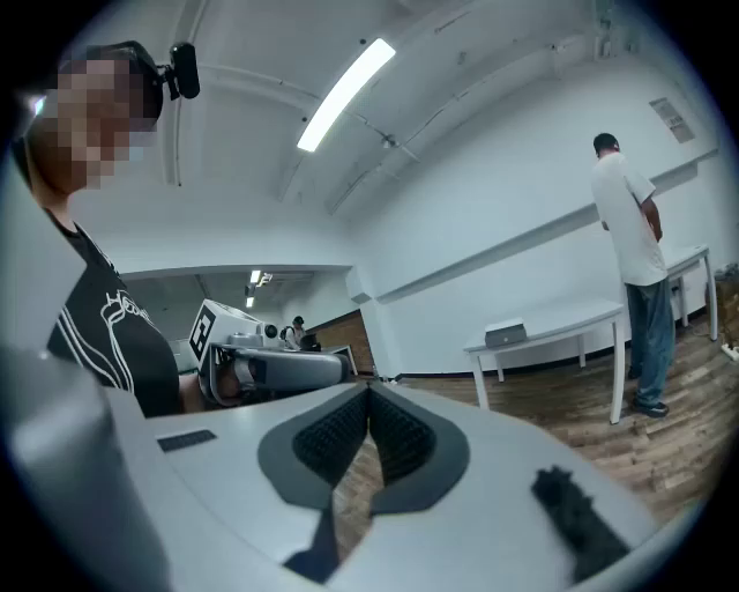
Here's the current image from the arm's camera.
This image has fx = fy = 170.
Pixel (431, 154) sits 178 centimetres from the camera.
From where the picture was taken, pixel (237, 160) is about 146 centimetres away.
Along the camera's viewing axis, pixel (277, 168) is 181 centimetres out.
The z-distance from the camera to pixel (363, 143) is 179 centimetres.
